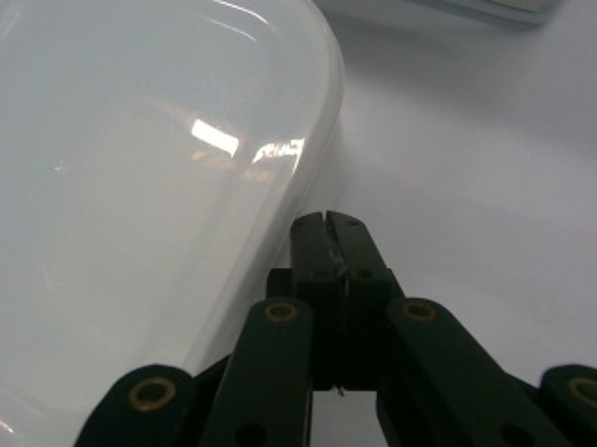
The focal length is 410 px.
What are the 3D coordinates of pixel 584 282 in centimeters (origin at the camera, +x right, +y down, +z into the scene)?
(9.2, 1.9, 13.2)

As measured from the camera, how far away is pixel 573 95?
144mm

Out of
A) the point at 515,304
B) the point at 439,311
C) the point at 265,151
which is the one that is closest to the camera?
the point at 439,311

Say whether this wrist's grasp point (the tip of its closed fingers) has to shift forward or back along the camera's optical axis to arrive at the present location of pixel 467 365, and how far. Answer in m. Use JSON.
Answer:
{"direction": "back", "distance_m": 0.054}

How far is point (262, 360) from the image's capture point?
0.199ft

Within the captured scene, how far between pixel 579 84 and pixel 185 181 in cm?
15.1

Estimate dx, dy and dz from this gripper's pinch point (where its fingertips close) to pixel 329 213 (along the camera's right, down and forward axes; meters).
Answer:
(0.003, -0.010, 0.012)

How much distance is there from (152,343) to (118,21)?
0.147 meters

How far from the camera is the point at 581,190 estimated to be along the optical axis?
0.451 ft

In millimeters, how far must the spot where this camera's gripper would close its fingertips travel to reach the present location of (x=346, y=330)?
36

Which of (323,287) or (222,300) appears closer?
(323,287)

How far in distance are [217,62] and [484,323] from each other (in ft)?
0.478

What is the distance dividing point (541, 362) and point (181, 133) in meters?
0.157

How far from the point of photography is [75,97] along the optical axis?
185mm

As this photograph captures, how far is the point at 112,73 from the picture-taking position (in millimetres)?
184

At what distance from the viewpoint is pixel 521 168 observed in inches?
5.61

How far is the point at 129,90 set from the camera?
180mm

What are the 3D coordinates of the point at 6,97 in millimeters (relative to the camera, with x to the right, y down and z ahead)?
(-142, -61, 193)

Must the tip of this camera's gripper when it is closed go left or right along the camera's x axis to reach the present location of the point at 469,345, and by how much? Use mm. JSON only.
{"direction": "right", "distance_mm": 20}

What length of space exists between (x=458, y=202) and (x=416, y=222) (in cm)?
1.6

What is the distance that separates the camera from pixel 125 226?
16.8 cm

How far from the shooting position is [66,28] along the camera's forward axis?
19.3cm

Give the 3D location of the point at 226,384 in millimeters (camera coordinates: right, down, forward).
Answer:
(-10, 22, 56)

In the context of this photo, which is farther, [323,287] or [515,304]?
[515,304]

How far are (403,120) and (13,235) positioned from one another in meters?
0.174

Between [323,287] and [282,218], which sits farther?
[282,218]

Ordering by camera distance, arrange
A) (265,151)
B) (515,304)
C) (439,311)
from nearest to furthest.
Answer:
(439,311)
(515,304)
(265,151)
